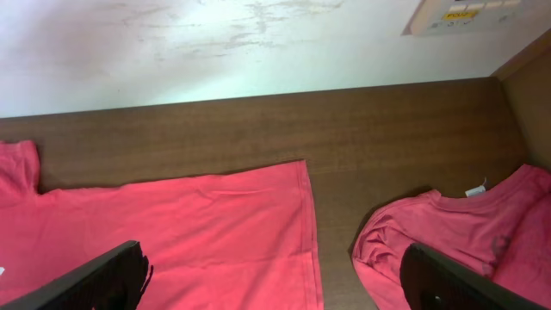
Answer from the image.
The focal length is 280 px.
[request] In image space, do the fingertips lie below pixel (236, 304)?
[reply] No.
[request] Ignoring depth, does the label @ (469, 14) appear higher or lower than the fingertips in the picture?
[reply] The label @ (469, 14) is higher in the picture.
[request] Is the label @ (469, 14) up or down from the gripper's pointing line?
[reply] You'd move up.
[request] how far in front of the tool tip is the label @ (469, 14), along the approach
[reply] Around 29.6 centimeters forward.
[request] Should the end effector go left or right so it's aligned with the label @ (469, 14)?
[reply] Right.
